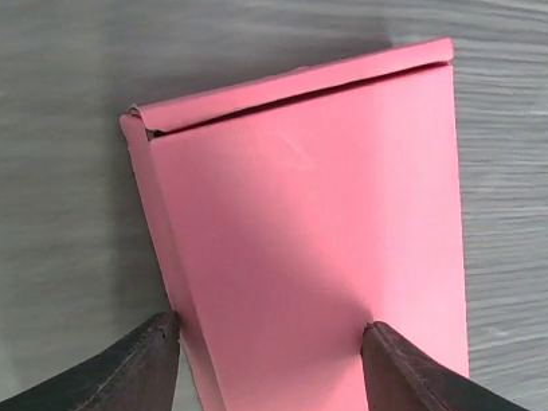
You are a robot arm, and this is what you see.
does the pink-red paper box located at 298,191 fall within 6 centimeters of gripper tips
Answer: yep
